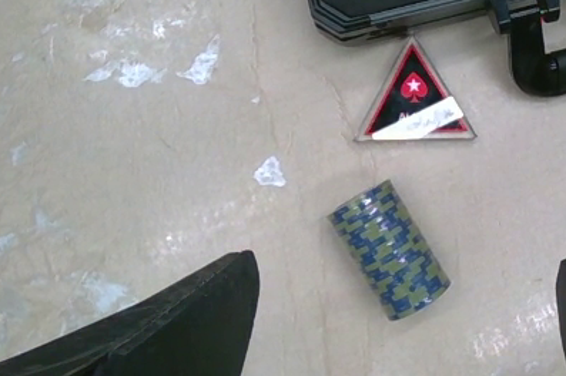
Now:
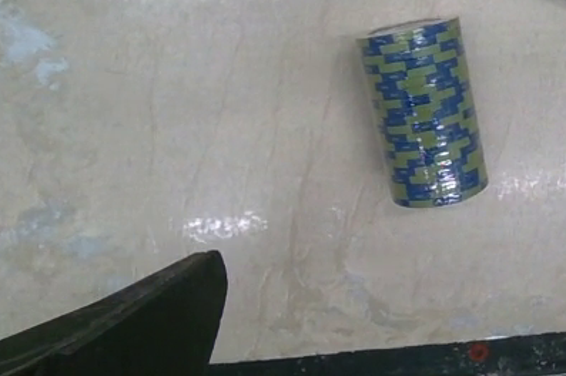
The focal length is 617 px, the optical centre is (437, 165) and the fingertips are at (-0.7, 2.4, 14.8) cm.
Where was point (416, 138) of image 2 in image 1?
[386, 267]
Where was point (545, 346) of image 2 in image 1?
out of view
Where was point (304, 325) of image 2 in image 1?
out of view
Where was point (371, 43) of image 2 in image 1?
[335, 215]
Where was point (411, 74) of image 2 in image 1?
[367, 226]
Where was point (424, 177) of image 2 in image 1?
[401, 293]
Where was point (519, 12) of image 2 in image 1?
[433, 160]
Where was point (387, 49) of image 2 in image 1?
[346, 215]
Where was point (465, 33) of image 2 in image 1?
[399, 187]
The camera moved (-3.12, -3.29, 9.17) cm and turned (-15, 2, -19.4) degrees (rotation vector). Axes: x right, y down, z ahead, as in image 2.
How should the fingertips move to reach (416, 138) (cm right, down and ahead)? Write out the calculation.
In image 1: (386, 267)
Lens distortion: small
Corrected for the turn = (386, 267) rotated by (15, -2, 19.4) degrees = (361, 81)
Disparity in y = 81 − 138 = -57 px
Pixels from centre = 81 − 165 = -84 px
Depth = (focal length × move down − pixels from centre × move ahead) / disparity = (617 × (-3.29) − (-84) × 9.17) / (-57) = (-2029.93 − (-770.28)) / (-57) = -1259.65 / (-57) = 22.1 cm
Right of the camera = (x − centre x) × depth / focal length = (416 − 437) × 22.1 / 617 = -0.8 cm
Down from the camera = (y − centre y) × depth / focal length = (138 − 165) × 22.1 / 617 = -1.0 cm
From the fingertips = (right, down, depth) − fingertips = (-0.8, -1.0, 22.1) − (-0.7, 2.4, 14.8) = (-0.1, -3.4, 7.3) cm
Would the fingertips close on that exact spot? no
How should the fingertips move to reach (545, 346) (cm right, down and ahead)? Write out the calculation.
In image 1: out of view, so can't triangulate
Depth by eye ≈ 30.2 cm
Right of the camera = (x − centre x) × depth / focal length = (545 − 437) × 30.2 / 617 = 5.3 cm
Down from the camera = (y − centre y) × depth / focal length = (346 − 165) × 30.2 / 617 = 8.9 cm
From the fingertips = (right, down, depth) − fingertips = (5.3, 8.9, 30.2) − (-0.7, 2.4, 14.8) = (6.0, 6.5, 15.4) cm
Would the fingertips close on that exact spot? no
